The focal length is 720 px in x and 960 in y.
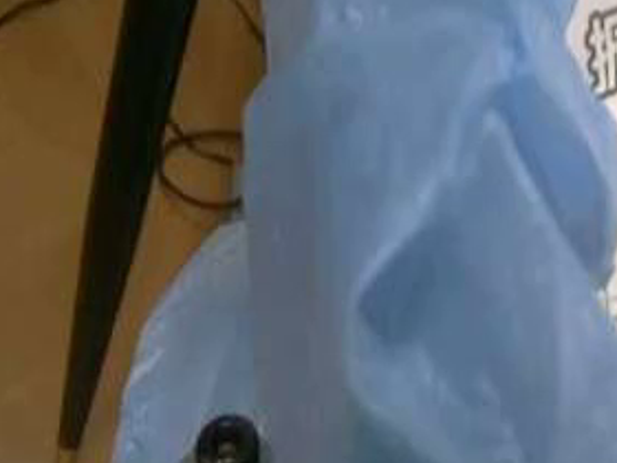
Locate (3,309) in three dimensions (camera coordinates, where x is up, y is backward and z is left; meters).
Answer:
(-0.078, -0.982, 0.395)

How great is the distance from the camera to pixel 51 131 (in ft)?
3.67

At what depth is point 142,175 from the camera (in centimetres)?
58.3

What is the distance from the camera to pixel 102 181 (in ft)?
1.93

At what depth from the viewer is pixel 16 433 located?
3.007ft

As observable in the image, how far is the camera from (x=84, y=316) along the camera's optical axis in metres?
0.68

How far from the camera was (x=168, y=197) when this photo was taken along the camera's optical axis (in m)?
1.11

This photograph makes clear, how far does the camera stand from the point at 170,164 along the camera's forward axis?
114.1 centimetres

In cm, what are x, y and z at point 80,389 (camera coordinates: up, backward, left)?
(-12.1, -75.1, 22.7)

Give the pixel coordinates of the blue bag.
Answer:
(421,254)

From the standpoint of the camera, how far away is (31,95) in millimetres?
1138
